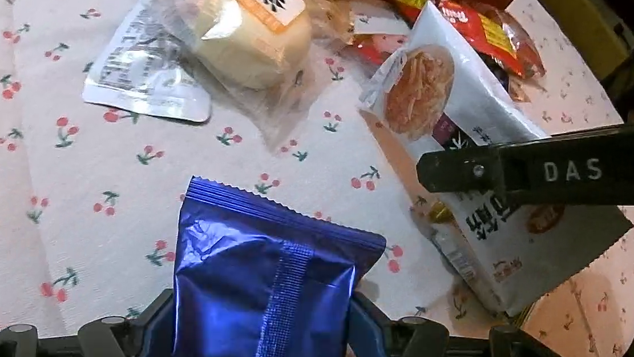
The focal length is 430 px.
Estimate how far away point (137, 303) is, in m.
0.17
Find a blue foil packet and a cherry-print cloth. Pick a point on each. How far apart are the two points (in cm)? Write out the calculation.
Blue foil packet: at (265, 277), depth ≈ 14.0 cm
Cherry-print cloth: at (40, 203), depth ≈ 17.2 cm
Difference across the image ≈ 10.4 cm
Depth difference = 17.2 - 14.0 = 3.2 cm
Distance = √(difference across the image² + depth difference²) = √(10.4² + 3.2²) = 10.9 cm
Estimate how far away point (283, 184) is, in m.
0.21
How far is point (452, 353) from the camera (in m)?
0.09
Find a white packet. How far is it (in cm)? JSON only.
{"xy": [512, 255], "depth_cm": 15.4}
